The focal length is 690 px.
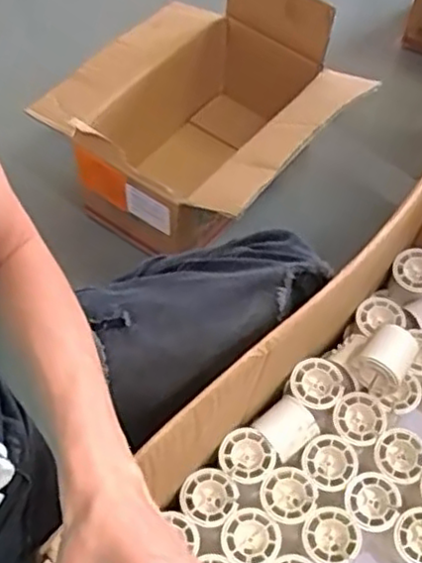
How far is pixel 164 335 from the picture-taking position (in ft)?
2.09

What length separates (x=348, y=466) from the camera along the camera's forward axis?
66.2cm

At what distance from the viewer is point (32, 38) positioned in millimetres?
1543

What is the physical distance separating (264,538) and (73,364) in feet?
0.99

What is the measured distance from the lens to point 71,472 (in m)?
0.37

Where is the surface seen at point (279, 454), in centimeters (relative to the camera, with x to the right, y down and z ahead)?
(6.8, 17.1, 66.7)

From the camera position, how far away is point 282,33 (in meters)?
1.14

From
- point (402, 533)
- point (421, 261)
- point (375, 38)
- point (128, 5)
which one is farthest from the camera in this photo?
point (128, 5)

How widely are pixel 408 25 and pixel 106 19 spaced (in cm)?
70.0

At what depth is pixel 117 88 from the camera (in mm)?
1130

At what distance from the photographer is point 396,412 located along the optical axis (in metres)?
0.70

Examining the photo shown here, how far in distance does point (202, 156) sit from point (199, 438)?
30.86 inches

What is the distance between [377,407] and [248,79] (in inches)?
30.79

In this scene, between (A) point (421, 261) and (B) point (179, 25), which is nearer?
(A) point (421, 261)

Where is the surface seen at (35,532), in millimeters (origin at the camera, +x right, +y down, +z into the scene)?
(-161, 231, 624)

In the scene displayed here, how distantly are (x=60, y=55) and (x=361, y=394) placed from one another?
1.15 m

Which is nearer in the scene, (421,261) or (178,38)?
(421,261)

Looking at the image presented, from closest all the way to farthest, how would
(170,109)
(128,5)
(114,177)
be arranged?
1. (114,177)
2. (170,109)
3. (128,5)

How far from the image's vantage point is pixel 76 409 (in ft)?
1.30

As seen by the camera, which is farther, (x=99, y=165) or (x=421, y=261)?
(x=99, y=165)

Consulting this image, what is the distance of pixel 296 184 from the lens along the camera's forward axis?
1.24 meters

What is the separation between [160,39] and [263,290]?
2.126ft

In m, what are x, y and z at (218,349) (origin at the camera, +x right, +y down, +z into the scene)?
(0.007, 0.063, 0.630)
